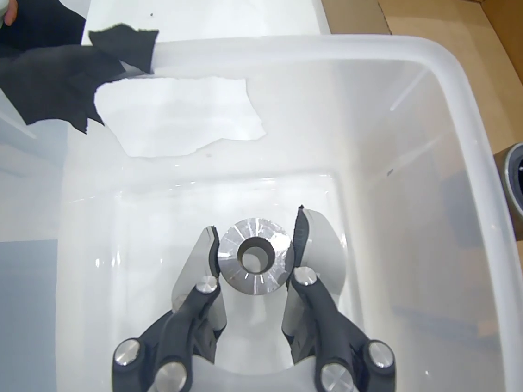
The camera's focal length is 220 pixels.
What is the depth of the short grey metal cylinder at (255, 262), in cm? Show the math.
True size ≈ 3.7 cm
Endpoints: (255, 217), (255, 294)
Apparent size = 294 - 217 = 77 px
Depth = focal length × true size / apparent size = 220 × 3.7 / 77 = 10.6 cm
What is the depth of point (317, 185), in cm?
17.0
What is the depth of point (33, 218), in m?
0.150
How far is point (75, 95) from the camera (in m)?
0.083
